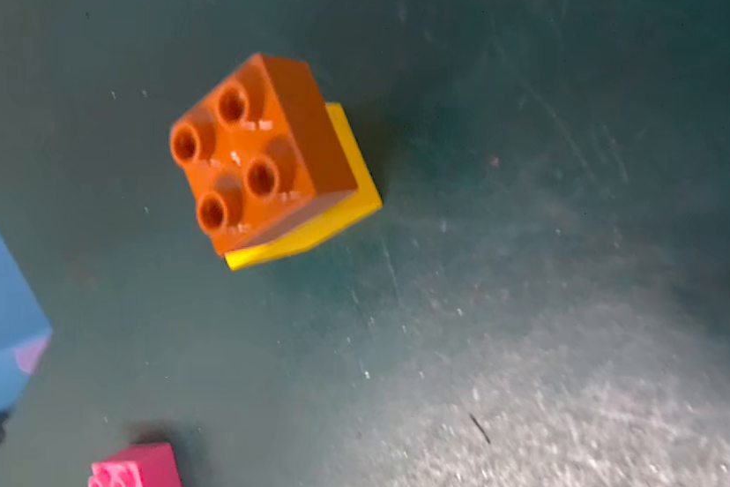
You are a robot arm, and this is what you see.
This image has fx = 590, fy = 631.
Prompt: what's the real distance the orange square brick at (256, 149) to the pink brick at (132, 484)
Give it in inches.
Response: 6.3

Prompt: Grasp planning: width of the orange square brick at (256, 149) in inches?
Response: 1.4

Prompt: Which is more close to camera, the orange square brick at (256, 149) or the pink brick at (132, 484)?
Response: orange square brick

